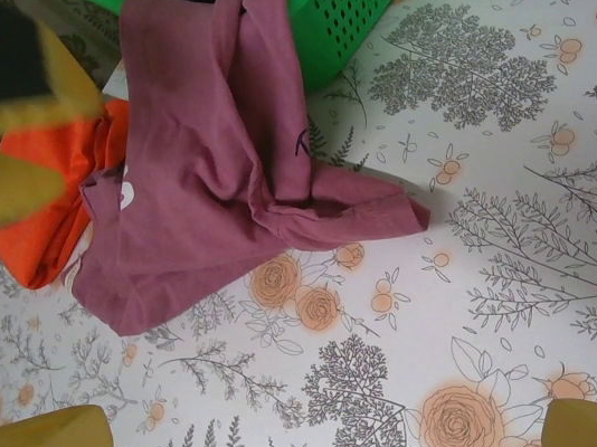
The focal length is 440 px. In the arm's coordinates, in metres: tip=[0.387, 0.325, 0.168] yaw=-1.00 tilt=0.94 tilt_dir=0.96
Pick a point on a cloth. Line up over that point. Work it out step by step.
Cloth: at (220, 190)
Where the gripper would land: (464, 431)
Gap right in the picture ≈ -0.122 m
Gap up in the picture ≈ 0.146 m
Picture right, in the arm's axes = (cos(yaw), sin(yaw)) = (cos(-1.00), sin(-1.00)) = (0.540, -0.841)
Picture up, in the arm's axes = (-sin(yaw), cos(yaw)) = (0.841, 0.540)
Move = gap right × picture right + gap up × picture up = -0.122 × (0.540, -0.841) + 0.146 × (0.841, 0.540) = (0.057, 0.181) m
New position = tip + move = (0.387, 0.325) + (0.057, 0.181) = (0.444, 0.506) m
Length of the move = √(0.057² + 0.181²) = 0.190 m
Lined up to begin with (within 0.02 m)? 0.190 ≥ 0.02, so no
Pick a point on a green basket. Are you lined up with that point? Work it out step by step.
Green basket: at (332, 21)
Where the gripper would land: (464, 431)
Gap right in the picture ≈ -0.038 m
Gap up in the picture ≈ 0.248 m
Picture right, in the arm's axes = (cos(yaw), sin(yaw)) = (cos(-1.00), sin(-1.00)) = (0.540, -0.841)
Picture up, in the arm's axes = (-sin(yaw), cos(yaw)) = (0.841, 0.540)
Move = gap right × picture right + gap up × picture up = -0.038 × (0.540, -0.841) + 0.248 × (0.841, 0.540) = (0.188, 0.166) m
New position = tip + move = (0.387, 0.325) + (0.188, 0.166) = (0.575, 0.491) m
Length of the move = √(0.188² + 0.166²) = 0.251 m
Lined up (within 0.02 m)? 0.251 ≥ 0.02, so no
